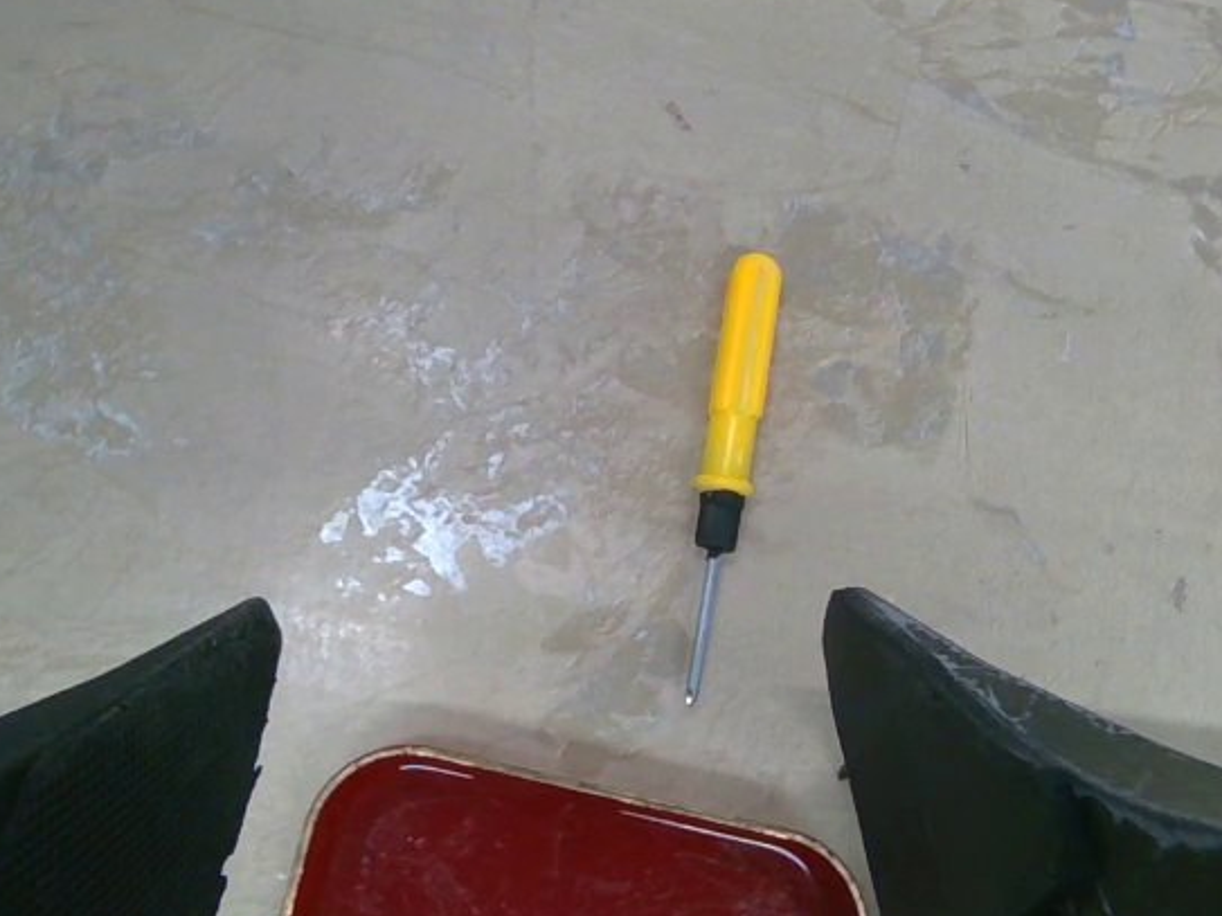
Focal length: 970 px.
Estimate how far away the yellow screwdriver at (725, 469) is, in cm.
31.3
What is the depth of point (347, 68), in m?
0.335
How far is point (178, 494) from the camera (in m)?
0.308
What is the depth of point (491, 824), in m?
0.295
